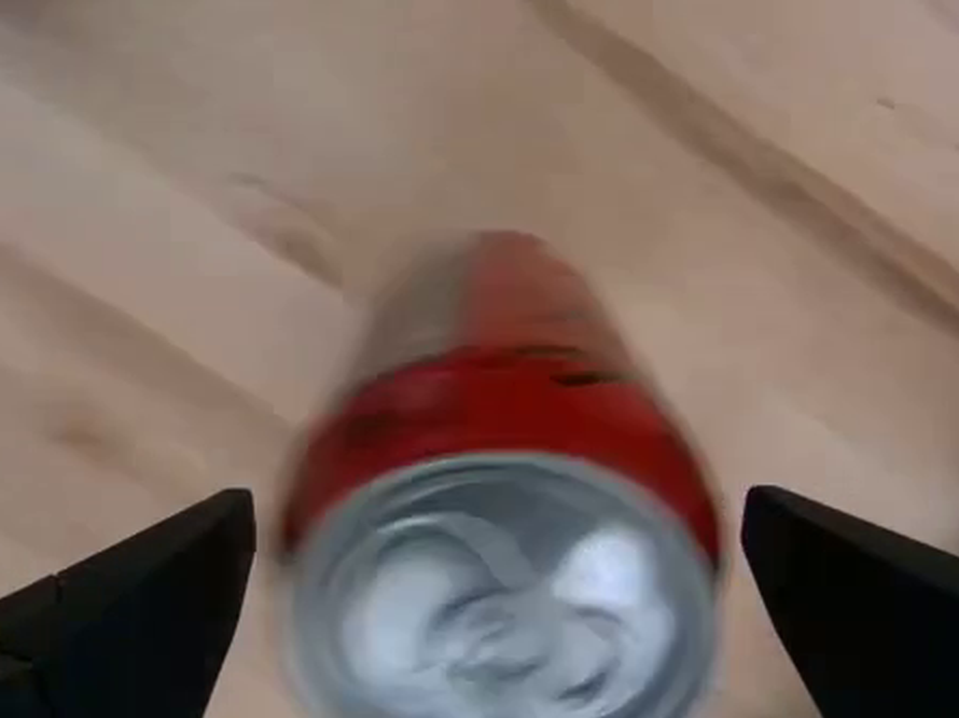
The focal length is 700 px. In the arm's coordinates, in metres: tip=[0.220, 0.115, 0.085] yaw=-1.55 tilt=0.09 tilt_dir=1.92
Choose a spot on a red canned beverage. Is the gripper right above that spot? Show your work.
Red canned beverage: at (501, 434)
Spot straight below the gripper: (507, 509)
Offset right in the image ≈ -0.001 m
Offset up in the image ≈ 0.025 m
Image right, in the arm's axes = (cos(yaw), sin(yaw)) = (cos(-1.55), sin(-1.55)) = (0.021, -1.000)
Image up, in the arm's axes = (-sin(yaw), cos(yaw)) = (1.000, 0.021)
Move = offset right × image right + offset up × image up = -0.001 × (0.021, -1.000) + 0.025 × (1.000, 0.021) = (0.025, 0.002) m
New position = tip + move = (0.220, 0.115) + (0.025, 0.002) = (0.245, 0.117) m
Distance to move = √(0.025² + 0.002²) = 0.025 m
Lined up (within 0.02 m)? 0.025 ≥ 0.02, so no
